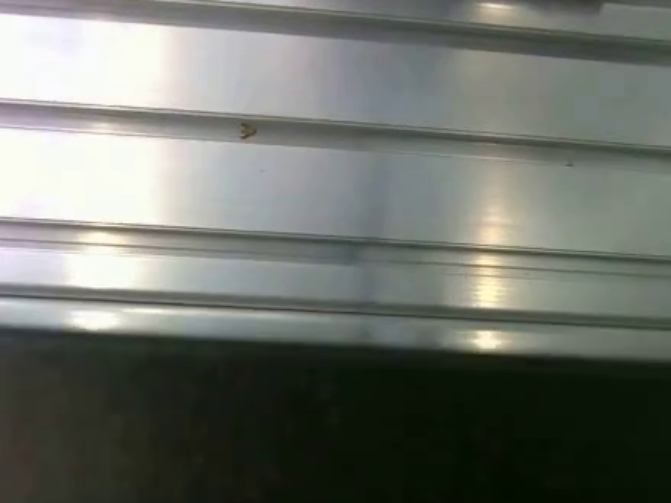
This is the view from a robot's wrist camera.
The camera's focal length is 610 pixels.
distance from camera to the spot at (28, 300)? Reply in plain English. From where the picture was taken, the spot at (28, 300) is about 19.4 cm away.
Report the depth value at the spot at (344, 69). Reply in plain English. Along the camera's viewing axis, the spot at (344, 69) is 22.1 cm out.
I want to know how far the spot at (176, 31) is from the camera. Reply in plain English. Relative to the camera, the spot at (176, 31) sits at a depth of 21.5 cm.
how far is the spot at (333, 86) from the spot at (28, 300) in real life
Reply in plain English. The real-world distance between the spot at (28, 300) and the spot at (333, 86) is approximately 12.8 cm.
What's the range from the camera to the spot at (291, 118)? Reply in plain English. Along the camera's viewing axis, the spot at (291, 118) is 21.7 cm out.
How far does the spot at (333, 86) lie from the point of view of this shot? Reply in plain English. Along the camera's viewing axis, the spot at (333, 86) is 22.0 cm out.
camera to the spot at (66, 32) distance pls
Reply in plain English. In this image, the depth of the spot at (66, 32) is roughly 21.0 cm.
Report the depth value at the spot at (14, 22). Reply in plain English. Relative to the camera, the spot at (14, 22) sits at a depth of 20.8 cm.
